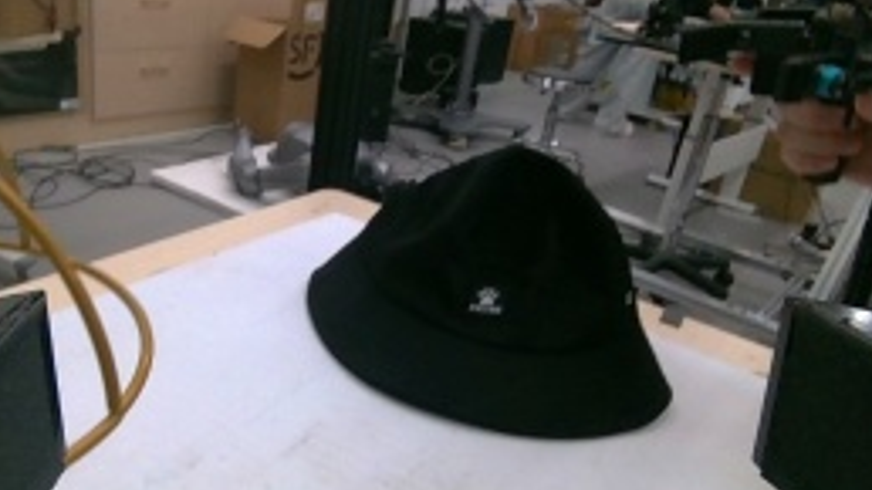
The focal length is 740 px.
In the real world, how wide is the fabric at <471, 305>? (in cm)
Roughly 22.7 centimetres.
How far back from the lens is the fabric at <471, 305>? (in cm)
Roughly 57.4 centimetres.
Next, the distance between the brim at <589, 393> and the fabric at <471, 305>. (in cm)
Roughly 10.9 centimetres.
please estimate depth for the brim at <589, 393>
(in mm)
Roughly 544 millimetres.
